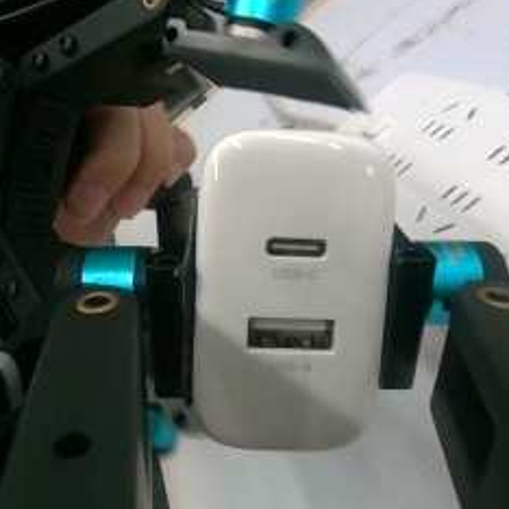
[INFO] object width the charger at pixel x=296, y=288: 0.03 meters
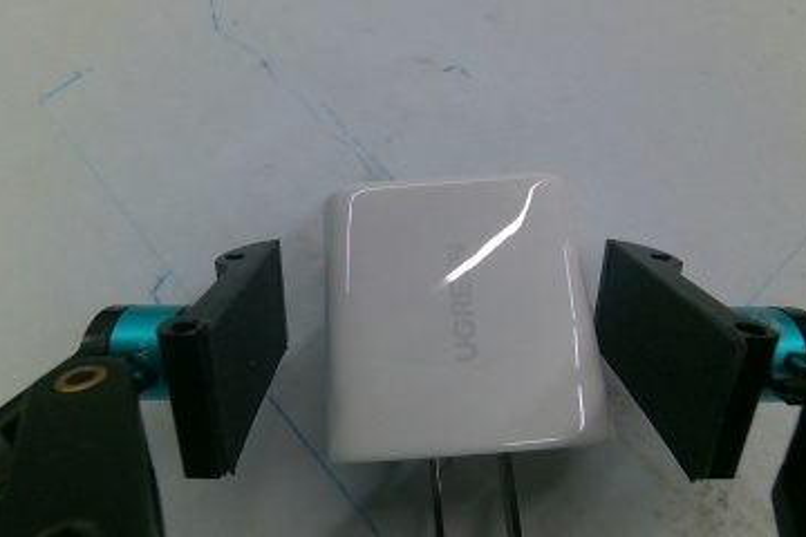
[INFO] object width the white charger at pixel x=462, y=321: 0.04 meters
